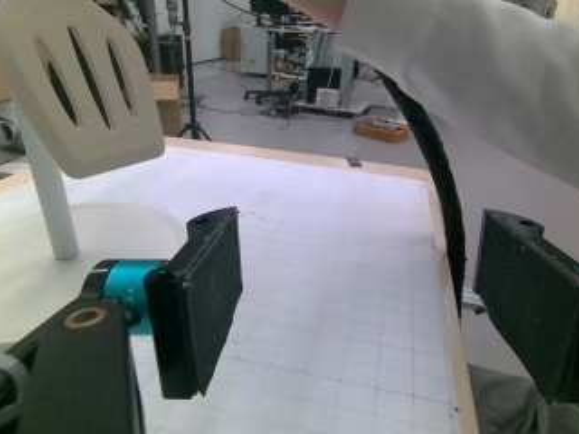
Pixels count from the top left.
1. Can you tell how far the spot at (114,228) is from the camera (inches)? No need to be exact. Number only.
16
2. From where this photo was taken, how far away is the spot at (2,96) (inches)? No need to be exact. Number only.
108
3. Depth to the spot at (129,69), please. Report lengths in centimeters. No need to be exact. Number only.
24
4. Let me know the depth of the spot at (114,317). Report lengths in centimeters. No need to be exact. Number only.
7
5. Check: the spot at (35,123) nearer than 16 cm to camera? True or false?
False.
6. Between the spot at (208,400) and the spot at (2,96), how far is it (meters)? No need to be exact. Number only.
3.24
